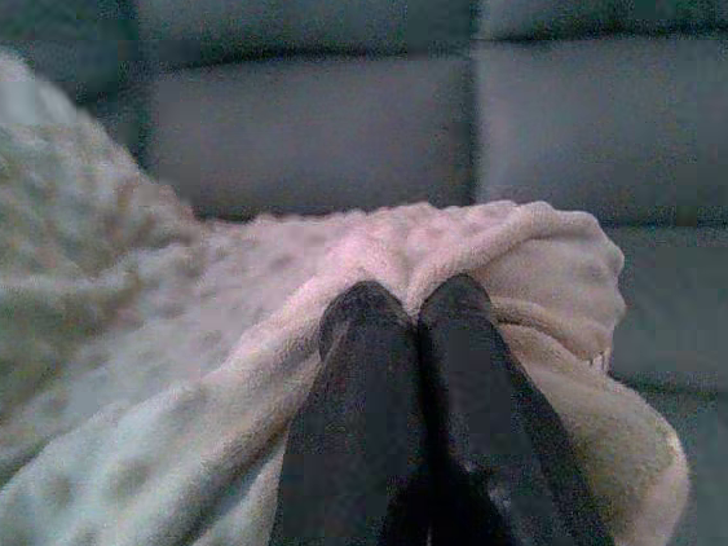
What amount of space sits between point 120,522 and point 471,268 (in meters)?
0.08

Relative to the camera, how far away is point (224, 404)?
9.6cm

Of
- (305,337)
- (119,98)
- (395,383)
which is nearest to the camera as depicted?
(395,383)

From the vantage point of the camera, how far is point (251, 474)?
89 mm

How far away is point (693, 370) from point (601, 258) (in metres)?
0.47

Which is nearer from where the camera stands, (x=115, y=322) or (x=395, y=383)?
(x=395, y=383)

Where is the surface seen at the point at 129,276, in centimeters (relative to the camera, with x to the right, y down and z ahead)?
(-8.0, 0.1, 17.7)

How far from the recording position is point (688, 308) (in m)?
0.59

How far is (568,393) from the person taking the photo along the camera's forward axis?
0.09m

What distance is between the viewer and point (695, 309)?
1.938 feet

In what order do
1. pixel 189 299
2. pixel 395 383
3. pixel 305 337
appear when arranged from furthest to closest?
1. pixel 189 299
2. pixel 305 337
3. pixel 395 383

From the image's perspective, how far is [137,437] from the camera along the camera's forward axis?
0.10 meters

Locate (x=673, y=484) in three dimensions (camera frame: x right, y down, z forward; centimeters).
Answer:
(4.8, 3.3, 8.1)

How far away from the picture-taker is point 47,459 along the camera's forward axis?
0.333ft

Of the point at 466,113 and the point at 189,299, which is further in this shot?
the point at 466,113

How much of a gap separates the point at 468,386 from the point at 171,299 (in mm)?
136

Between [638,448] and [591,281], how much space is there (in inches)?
2.43

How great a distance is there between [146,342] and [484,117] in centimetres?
68.9

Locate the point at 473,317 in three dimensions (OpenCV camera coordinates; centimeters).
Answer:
(1.7, 0.7, 8.1)

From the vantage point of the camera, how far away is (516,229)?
125mm

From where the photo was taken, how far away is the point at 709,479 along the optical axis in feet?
1.39

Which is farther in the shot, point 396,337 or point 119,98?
point 119,98

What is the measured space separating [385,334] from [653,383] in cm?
52.6
